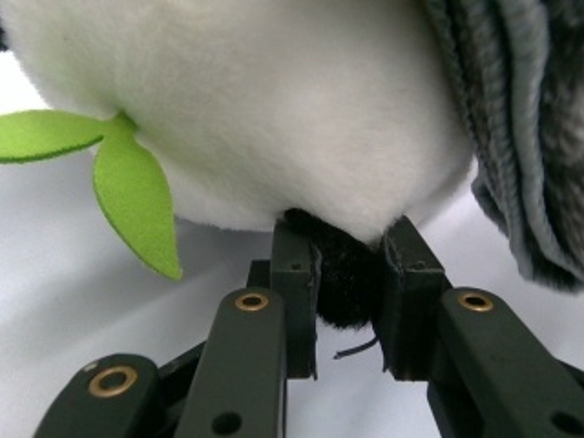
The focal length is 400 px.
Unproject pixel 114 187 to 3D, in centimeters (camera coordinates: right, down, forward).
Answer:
(-3.6, -0.7, 8.2)

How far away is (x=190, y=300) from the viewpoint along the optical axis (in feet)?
0.45

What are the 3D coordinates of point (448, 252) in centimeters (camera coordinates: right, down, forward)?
(7.8, 1.7, 19.4)

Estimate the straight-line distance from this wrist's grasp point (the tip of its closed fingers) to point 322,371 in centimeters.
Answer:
5.3

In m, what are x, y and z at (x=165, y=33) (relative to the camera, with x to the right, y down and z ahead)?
(-0.027, -0.040, 0.085)

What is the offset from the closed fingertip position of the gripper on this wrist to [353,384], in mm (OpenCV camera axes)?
(9, 52, 28)

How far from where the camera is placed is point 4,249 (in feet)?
0.41

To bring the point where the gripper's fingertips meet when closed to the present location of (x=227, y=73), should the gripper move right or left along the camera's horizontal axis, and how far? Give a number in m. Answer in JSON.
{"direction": "left", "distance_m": 0.028}

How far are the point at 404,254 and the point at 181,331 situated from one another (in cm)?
8.4

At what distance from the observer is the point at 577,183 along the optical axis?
8.1cm

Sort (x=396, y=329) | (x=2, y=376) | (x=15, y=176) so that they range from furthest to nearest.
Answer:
(x=15, y=176) → (x=2, y=376) → (x=396, y=329)

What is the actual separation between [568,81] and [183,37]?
7.8 centimetres

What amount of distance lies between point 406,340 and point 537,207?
0.144 feet

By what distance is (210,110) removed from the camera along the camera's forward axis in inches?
3.69

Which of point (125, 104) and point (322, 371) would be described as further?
point (322, 371)

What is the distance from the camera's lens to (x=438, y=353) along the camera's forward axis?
0.07m

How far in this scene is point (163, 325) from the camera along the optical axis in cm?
12.9

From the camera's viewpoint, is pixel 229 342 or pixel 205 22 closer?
pixel 229 342

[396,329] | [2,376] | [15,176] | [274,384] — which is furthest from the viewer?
[15,176]

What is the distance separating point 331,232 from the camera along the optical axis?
0.09m

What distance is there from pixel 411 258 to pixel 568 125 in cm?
4.2

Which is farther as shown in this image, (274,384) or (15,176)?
(15,176)

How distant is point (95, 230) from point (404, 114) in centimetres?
10.8

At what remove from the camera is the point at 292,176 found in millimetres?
81

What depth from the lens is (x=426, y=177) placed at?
0.09m

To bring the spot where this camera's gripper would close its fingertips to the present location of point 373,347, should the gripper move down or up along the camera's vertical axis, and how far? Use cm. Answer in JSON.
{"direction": "down", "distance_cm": 4.2}
